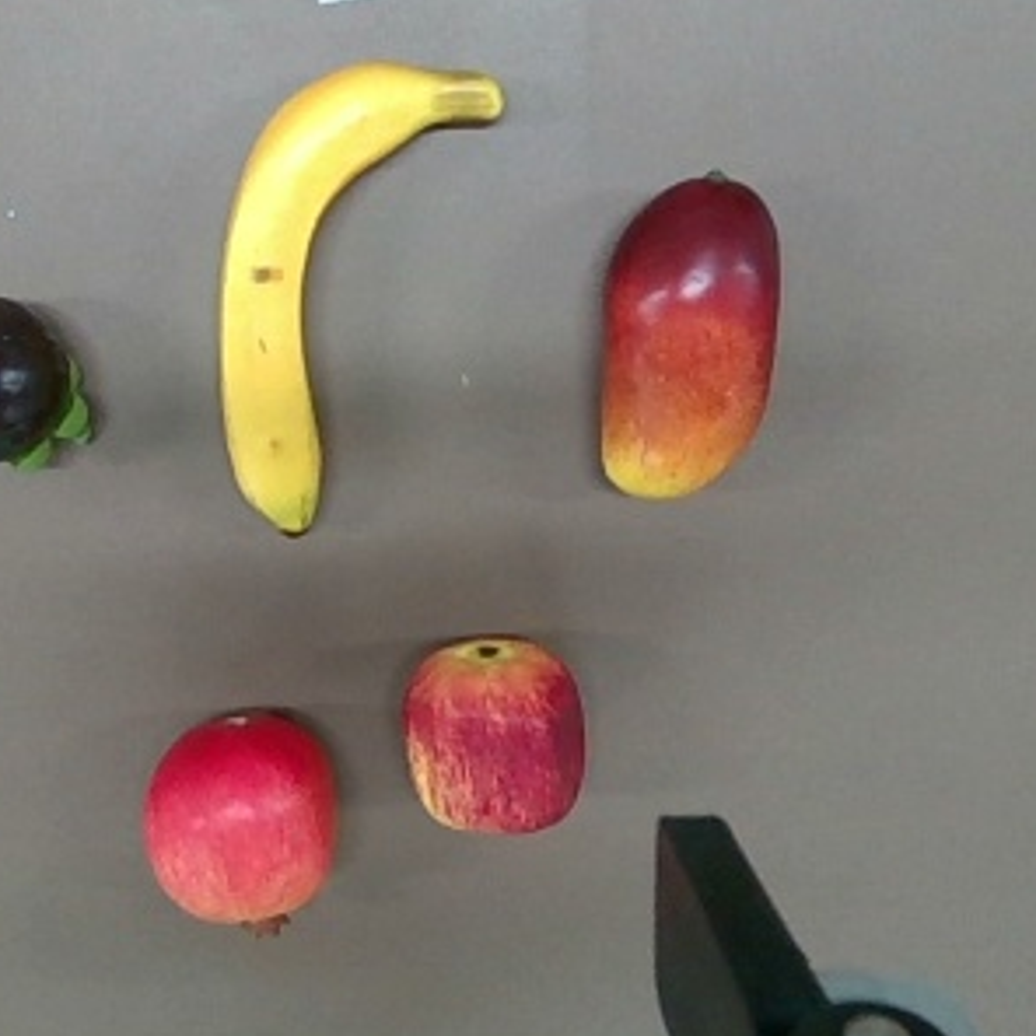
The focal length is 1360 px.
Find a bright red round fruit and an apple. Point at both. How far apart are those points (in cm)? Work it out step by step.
Bright red round fruit: pixel (243, 799), depth ~ 50.9 cm
Apple: pixel (491, 708), depth ~ 50.5 cm
Offset in the image plane ~ 9.9 cm
Depth offset = 50.9 - 50.5 = 0.4 cm
Straight-line distance = sqrt(offset in the image plane**2 + depth offset**2) = sqrt(9.9**2 + 0.4**2) = 9.9 cm
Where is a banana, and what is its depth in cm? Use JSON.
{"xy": [351, 117], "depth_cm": 49.4}
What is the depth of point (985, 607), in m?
0.546
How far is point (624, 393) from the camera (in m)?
0.495
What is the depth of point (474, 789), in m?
0.502
